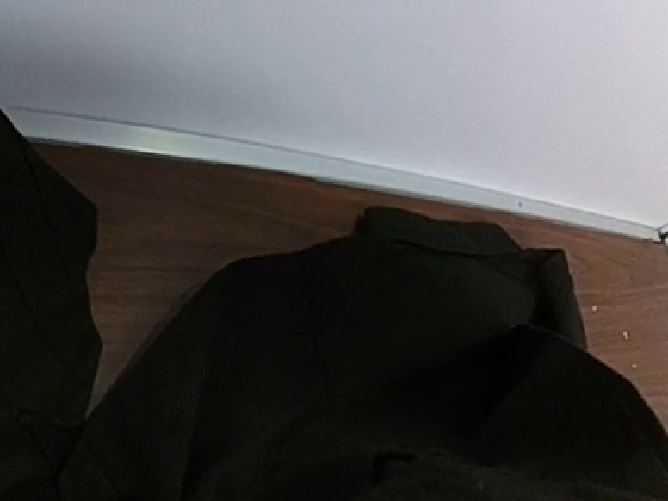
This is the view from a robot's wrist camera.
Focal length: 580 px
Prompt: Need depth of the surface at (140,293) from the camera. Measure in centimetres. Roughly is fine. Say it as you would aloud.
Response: thirty-two centimetres

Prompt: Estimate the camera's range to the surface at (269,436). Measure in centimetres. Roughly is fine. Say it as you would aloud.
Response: thirty-one centimetres

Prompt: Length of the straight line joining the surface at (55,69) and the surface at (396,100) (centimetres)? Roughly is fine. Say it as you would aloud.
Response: twenty-four centimetres

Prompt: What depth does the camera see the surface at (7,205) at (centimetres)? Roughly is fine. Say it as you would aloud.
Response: twenty-seven centimetres

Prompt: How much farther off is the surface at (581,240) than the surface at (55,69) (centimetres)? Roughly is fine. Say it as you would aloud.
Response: twenty-eight centimetres

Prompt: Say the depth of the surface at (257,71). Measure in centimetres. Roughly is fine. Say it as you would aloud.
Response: thirty-six centimetres

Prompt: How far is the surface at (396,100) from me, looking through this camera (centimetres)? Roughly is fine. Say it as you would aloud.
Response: forty-two centimetres

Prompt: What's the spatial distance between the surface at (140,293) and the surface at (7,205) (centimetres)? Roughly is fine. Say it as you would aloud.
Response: nine centimetres

